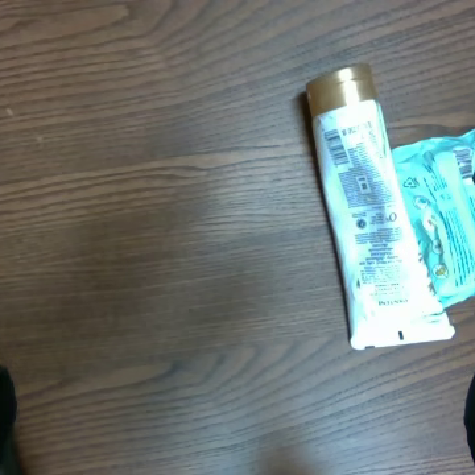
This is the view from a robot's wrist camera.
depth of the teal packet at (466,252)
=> ~319 millimetres
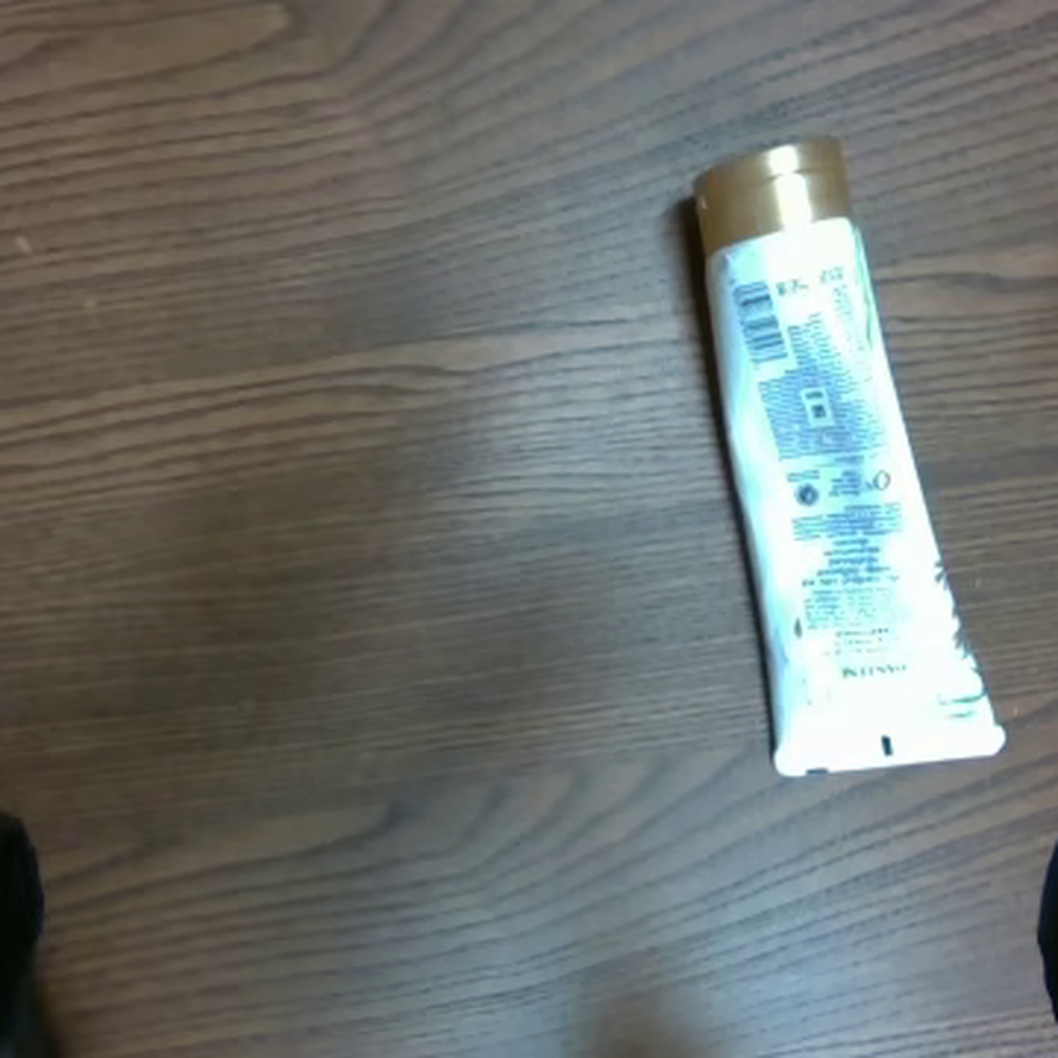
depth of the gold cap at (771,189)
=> ~293 millimetres
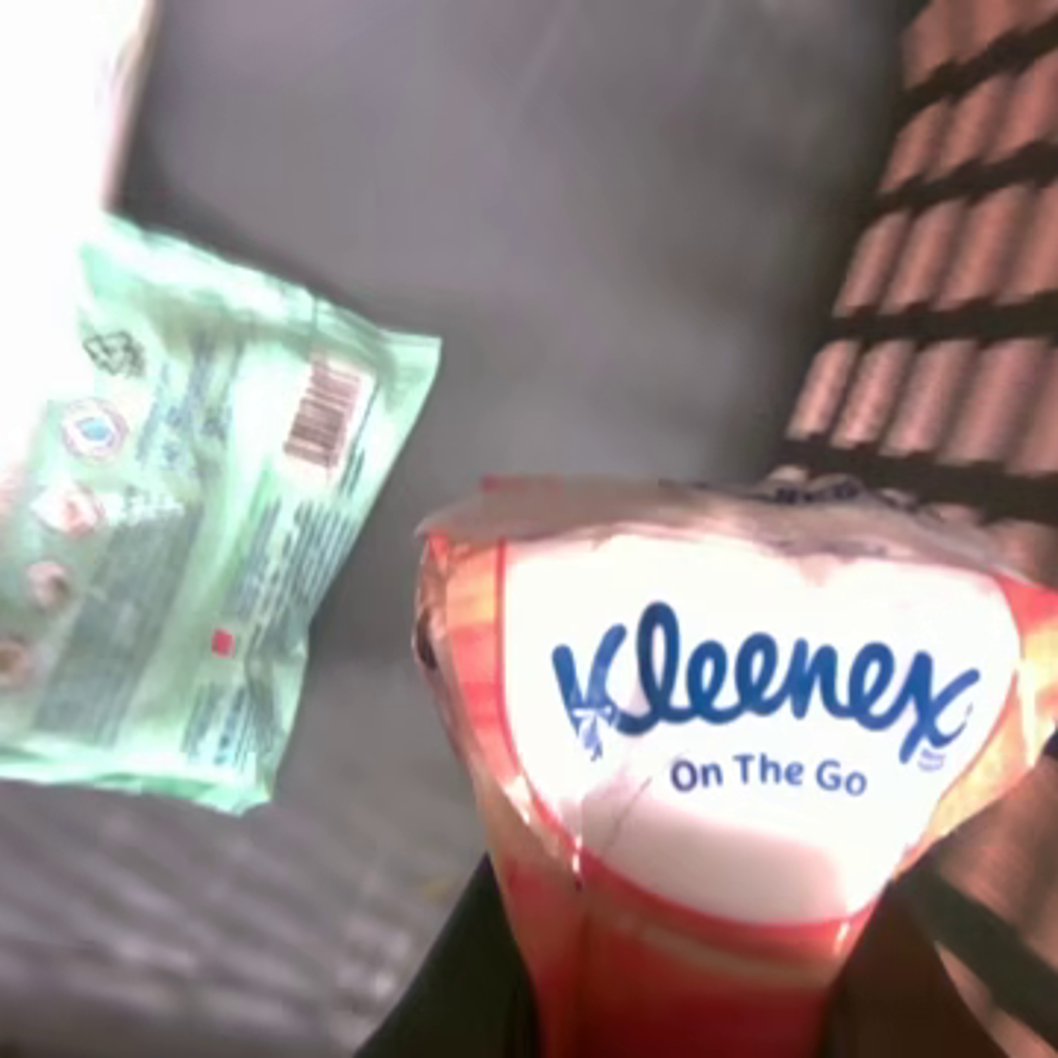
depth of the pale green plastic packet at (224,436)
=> ~226 millimetres
